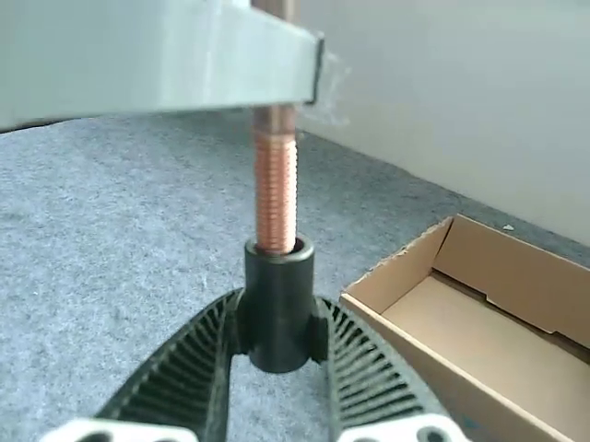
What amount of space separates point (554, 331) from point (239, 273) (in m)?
0.239

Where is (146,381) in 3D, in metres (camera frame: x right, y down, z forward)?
(-0.032, 0.032, 0.084)

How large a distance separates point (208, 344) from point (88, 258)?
11.34 inches

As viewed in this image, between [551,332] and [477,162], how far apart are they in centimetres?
23.2

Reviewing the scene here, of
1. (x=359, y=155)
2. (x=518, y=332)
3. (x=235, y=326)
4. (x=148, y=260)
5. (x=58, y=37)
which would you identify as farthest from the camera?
(x=359, y=155)

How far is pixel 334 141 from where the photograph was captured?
2.022 feet

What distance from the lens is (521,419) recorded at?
0.612ft

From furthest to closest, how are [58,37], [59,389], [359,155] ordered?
[359,155] > [59,389] > [58,37]

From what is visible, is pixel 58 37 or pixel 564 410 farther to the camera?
pixel 564 410

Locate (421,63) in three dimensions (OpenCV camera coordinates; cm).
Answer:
(13.6, -18.5, 48.7)

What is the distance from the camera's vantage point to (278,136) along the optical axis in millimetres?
93

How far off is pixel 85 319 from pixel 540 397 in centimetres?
30.1

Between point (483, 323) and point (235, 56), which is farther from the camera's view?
point (483, 323)

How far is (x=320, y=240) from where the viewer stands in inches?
15.37

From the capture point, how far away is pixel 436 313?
12.42 inches

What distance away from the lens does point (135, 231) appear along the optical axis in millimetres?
378

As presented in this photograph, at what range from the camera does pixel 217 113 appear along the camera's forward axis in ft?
2.261

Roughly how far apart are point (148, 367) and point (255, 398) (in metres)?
0.173

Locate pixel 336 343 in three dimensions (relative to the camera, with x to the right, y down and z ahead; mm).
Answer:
(8, 30, 101)

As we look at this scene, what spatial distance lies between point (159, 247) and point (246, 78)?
1.045 feet

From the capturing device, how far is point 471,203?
0.479 metres

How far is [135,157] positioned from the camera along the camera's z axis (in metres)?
0.515

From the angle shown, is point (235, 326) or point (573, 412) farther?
point (573, 412)
